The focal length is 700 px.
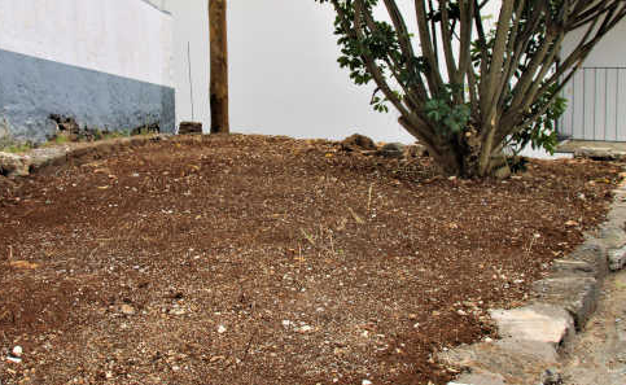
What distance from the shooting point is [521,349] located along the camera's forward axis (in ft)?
9.04

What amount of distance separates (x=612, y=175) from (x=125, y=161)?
4135mm

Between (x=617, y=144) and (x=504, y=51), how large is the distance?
6.55 meters

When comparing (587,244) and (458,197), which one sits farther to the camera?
(458,197)

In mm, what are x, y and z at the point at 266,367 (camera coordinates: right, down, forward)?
(-174, 651, 2590)

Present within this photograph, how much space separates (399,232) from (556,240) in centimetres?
91

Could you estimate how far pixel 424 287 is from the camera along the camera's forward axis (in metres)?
3.35

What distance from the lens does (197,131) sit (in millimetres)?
8417

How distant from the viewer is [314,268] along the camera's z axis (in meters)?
3.50

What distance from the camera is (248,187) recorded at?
491cm

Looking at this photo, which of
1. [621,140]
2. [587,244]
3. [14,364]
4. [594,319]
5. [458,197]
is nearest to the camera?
[14,364]

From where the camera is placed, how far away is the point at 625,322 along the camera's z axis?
327cm

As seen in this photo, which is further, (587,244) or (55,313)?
(587,244)

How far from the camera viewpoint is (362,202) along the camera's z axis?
15.2 feet

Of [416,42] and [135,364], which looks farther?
[416,42]

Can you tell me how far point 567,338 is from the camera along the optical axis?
300 centimetres

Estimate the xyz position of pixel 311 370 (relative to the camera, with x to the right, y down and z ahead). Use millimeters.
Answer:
(-5, 657, 2586)

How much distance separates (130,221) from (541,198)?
2843 mm

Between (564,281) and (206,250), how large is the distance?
5.95 ft

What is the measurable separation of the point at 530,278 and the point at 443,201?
1.33 metres

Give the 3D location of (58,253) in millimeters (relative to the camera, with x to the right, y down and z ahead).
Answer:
(-1347, 323, 3647)

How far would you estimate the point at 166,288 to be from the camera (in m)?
3.24

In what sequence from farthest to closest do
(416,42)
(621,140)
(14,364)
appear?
(621,140), (416,42), (14,364)
